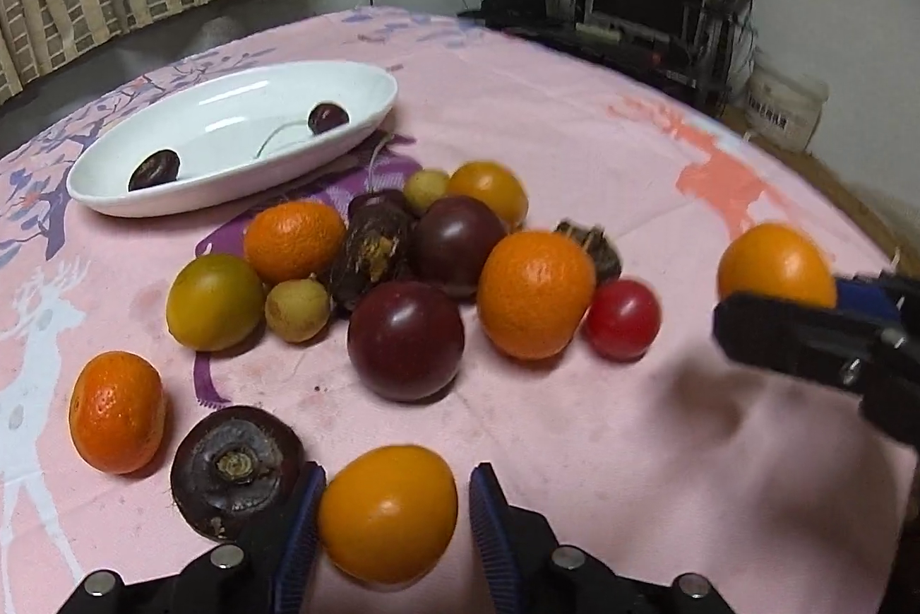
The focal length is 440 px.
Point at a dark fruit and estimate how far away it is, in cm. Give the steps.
Pixel: (404, 333)
Edges: (405, 282), (405, 400)
Size in pixels = 400 - 282 = 118 px
Real size ≈ 3.7 cm
Distance from the camera = focal length * real size / size in pixels = 440 * 3.7 / 118 = 13.8 cm
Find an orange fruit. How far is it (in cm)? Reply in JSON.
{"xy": [537, 278], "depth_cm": 12.9}
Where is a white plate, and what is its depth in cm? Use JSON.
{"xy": [219, 122], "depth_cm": 31.3}
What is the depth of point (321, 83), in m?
0.325
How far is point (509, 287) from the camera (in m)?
0.131
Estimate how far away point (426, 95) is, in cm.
31.8
